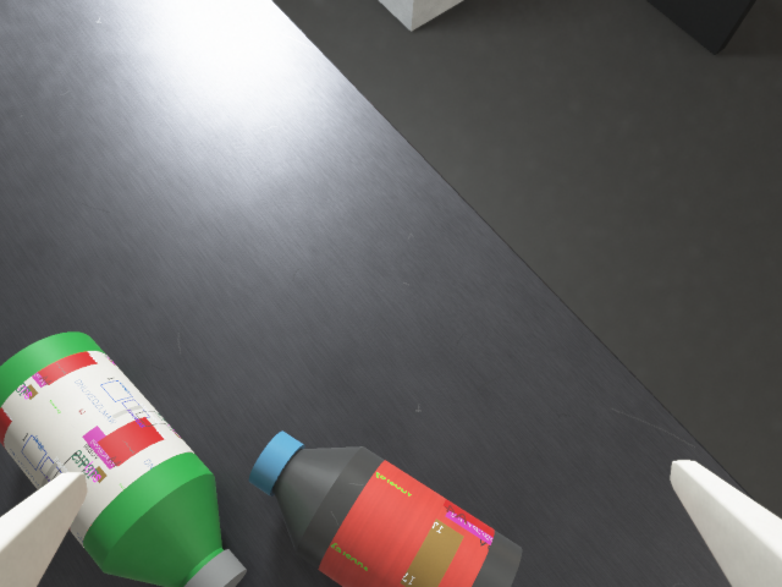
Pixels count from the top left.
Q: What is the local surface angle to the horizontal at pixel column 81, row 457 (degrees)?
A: 7
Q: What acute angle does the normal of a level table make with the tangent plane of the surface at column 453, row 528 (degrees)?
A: 55
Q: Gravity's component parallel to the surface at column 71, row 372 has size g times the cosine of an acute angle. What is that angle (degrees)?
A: 59
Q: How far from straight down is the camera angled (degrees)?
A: 24
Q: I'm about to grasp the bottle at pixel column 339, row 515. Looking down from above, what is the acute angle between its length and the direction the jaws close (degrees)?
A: 33
